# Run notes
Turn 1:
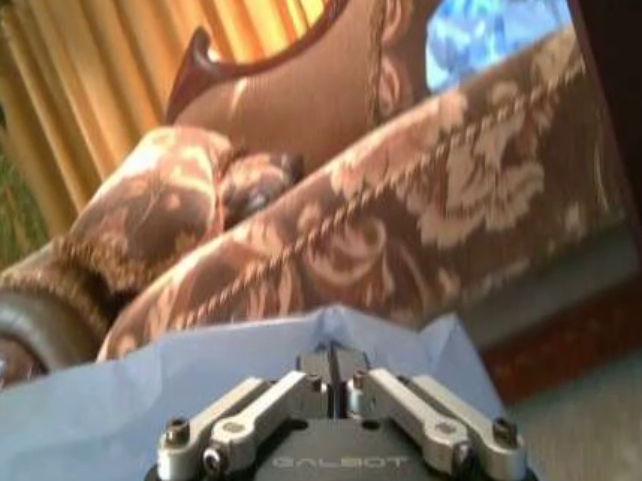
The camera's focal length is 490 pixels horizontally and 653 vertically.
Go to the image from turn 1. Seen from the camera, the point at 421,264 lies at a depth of 75 cm.
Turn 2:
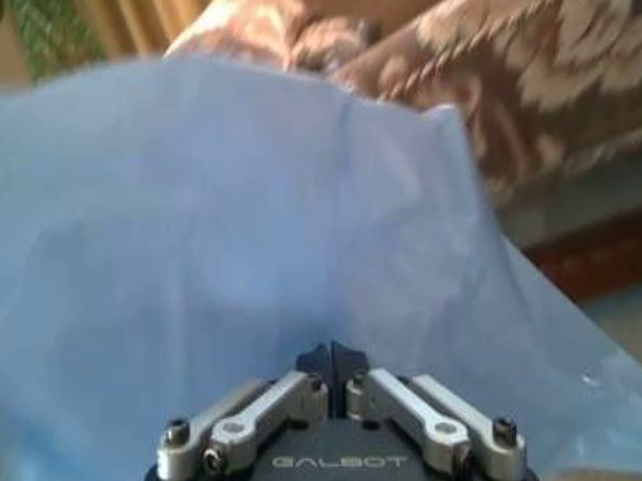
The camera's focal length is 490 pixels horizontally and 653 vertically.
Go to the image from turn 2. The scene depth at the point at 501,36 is 65 cm.
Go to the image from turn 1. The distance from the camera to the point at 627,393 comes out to 85 cm.
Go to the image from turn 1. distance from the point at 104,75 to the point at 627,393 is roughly 246 cm
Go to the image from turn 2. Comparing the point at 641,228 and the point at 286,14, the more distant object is the point at 286,14.
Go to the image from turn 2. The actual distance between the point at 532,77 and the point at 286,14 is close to 91 cm.
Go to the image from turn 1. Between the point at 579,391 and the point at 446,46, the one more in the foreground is the point at 579,391.
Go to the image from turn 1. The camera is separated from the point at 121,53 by 243 cm.
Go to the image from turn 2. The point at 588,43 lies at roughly 62 cm from the camera.
